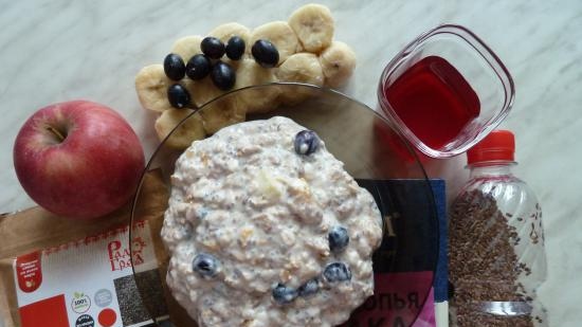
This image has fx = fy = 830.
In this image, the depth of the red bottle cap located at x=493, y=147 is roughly 50.9 cm.
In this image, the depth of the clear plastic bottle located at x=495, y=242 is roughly 51.6 cm.
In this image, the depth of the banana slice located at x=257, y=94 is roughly 50.0 cm.
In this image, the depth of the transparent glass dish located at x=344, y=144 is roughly 50.1 cm.
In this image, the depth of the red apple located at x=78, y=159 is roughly 49.0 cm.
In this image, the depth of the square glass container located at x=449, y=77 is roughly 53.1 cm.
